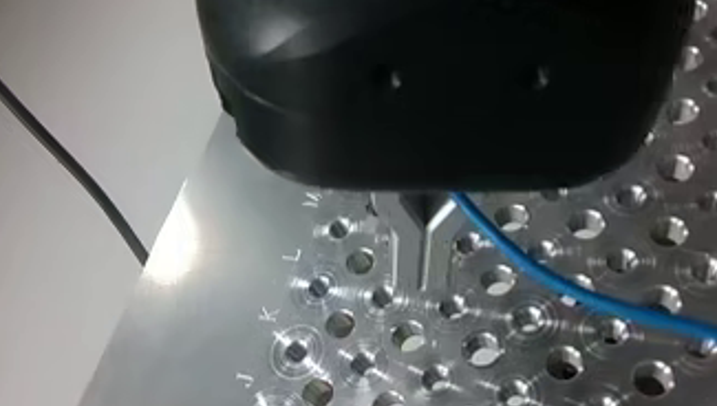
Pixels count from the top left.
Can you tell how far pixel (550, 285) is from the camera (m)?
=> 0.173
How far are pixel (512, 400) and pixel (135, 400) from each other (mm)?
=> 107
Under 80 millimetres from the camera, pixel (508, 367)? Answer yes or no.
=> No
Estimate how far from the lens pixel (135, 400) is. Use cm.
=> 19.2
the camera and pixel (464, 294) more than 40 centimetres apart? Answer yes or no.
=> No
